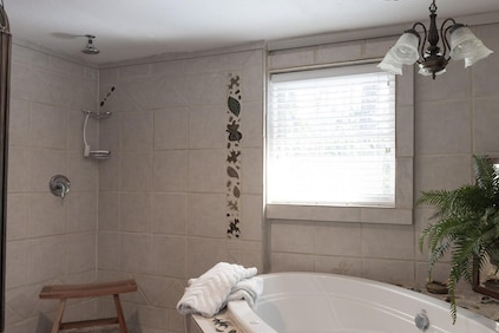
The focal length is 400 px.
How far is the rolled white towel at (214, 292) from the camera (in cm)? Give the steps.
Edge pixels: (176, 307), (262, 282)
True size ≈ 43.4 cm
Size in pixels = sqrt((262 - 176)^2 + (307 - 282)^2) = 90 px
Distance from the camera = focal length * true size / size in pixels = 400 * 43.4 / 90 = 192.9 cm
